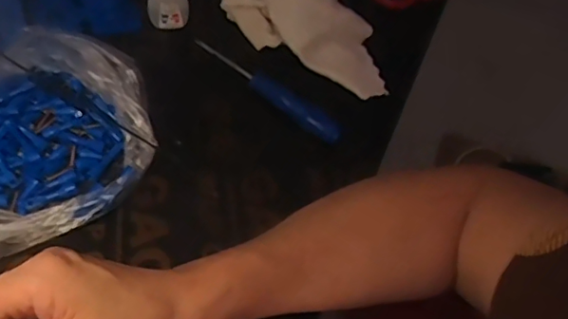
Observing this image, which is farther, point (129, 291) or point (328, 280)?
point (328, 280)

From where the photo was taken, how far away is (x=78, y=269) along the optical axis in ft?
0.906

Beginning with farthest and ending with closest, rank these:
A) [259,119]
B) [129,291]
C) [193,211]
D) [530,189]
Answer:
[259,119]
[193,211]
[530,189]
[129,291]

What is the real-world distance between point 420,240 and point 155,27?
0.298 meters

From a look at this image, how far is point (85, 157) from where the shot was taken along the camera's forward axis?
1.333 feet

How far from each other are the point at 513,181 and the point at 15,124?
0.355m

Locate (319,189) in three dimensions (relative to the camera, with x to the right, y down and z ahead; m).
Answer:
(0.026, 0.022, 0.423)

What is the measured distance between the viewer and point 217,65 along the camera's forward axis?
1.540ft

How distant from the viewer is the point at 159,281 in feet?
0.974

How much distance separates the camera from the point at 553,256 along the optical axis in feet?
1.020

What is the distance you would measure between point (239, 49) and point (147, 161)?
0.470 feet

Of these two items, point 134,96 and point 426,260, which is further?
point 134,96

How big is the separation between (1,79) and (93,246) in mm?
157

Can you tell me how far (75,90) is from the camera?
1.387 ft

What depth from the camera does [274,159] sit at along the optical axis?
1.413 ft

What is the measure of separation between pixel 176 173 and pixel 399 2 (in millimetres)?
274

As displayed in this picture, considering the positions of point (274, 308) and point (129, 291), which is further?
point (274, 308)

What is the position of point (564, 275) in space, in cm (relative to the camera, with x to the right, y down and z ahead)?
(14.7, 6.1, 31.2)

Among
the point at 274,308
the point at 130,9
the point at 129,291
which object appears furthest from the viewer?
the point at 130,9

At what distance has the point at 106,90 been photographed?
407mm

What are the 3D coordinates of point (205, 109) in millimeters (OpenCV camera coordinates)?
(-65, -41, 450)

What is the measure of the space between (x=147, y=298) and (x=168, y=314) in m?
0.013

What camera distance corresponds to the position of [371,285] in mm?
350
